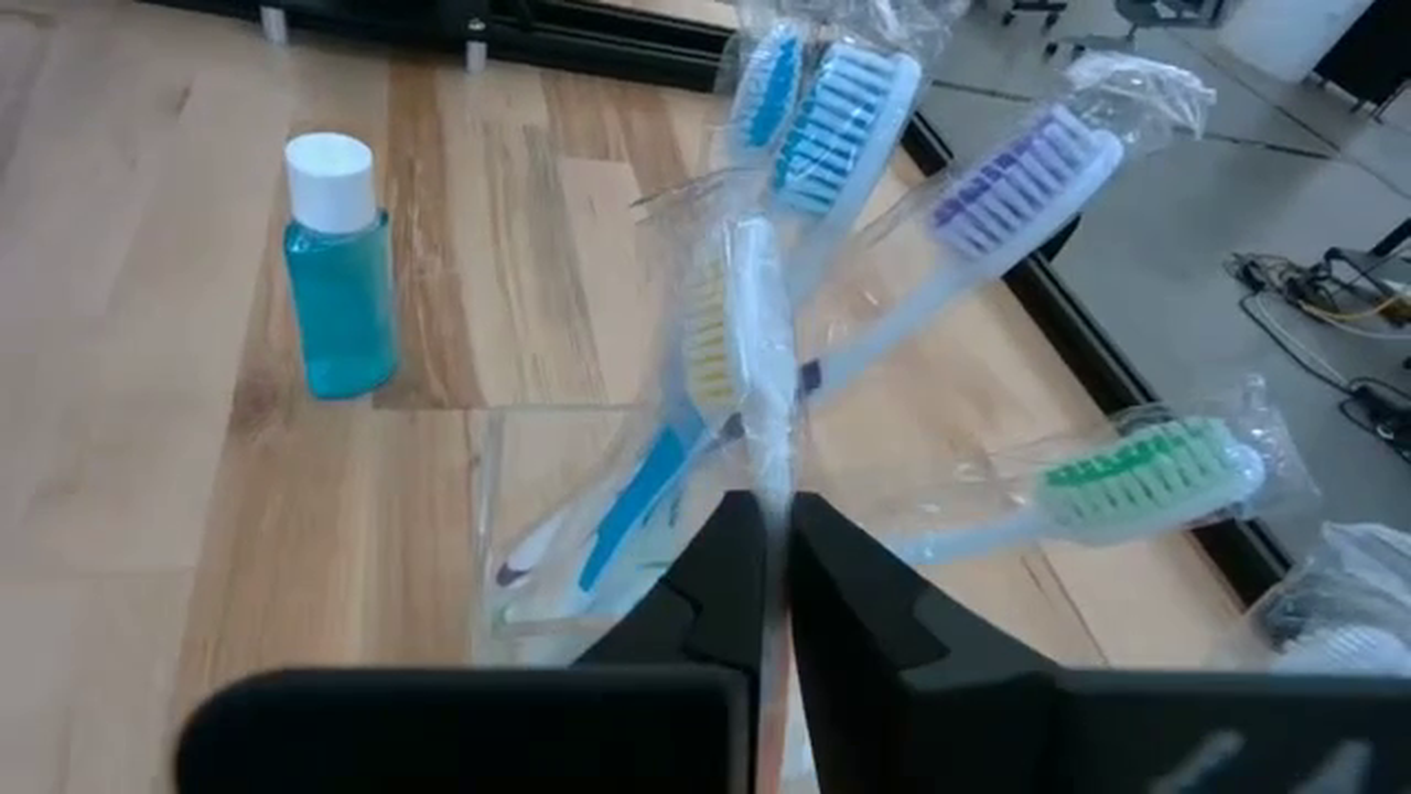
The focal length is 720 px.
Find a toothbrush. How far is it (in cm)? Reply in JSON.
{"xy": [1178, 470], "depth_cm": 10.7}
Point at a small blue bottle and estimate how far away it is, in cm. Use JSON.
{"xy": [336, 234], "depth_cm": 20.9}
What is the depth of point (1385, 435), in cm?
237.0
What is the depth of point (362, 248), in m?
0.218
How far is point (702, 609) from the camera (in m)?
0.068
